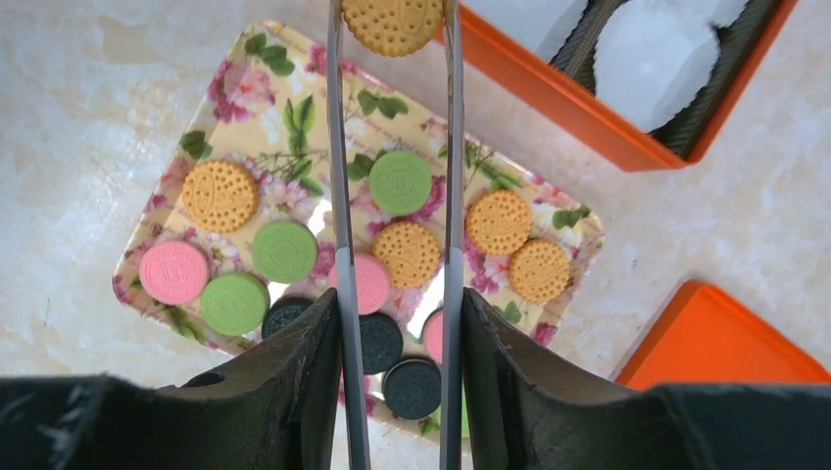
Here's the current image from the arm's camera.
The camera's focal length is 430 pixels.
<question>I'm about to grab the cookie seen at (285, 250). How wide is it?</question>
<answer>About 4.5 centimetres, judging by the image.</answer>
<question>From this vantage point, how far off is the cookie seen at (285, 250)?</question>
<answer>29.0 centimetres, roughly.</answer>
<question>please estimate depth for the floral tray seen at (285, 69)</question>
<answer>28.7 centimetres.</answer>
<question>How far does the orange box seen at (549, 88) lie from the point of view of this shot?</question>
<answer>Approximately 27.5 centimetres.</answer>
